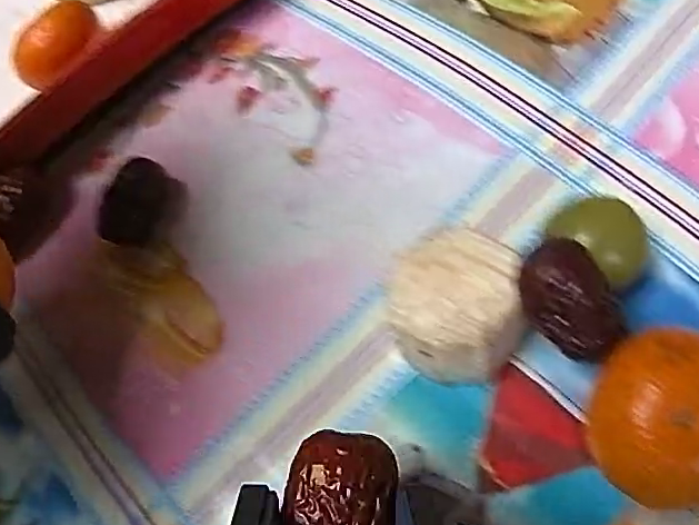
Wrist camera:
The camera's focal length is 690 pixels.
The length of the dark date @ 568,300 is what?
2.6 cm
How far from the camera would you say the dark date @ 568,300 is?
12.8 cm
